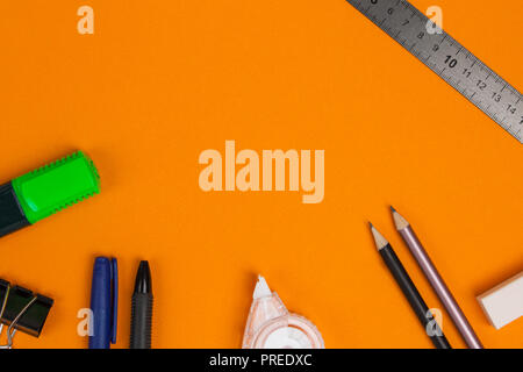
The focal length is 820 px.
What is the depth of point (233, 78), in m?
0.429
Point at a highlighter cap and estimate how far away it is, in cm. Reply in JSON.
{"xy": [56, 186], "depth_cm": 41.0}
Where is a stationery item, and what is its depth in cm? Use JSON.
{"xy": [436, 280], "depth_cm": 42.4}
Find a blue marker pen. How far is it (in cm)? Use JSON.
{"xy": [104, 302], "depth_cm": 41.9}
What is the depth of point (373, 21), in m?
0.430
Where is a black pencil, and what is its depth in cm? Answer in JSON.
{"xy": [410, 291], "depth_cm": 42.3}
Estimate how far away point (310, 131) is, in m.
0.432
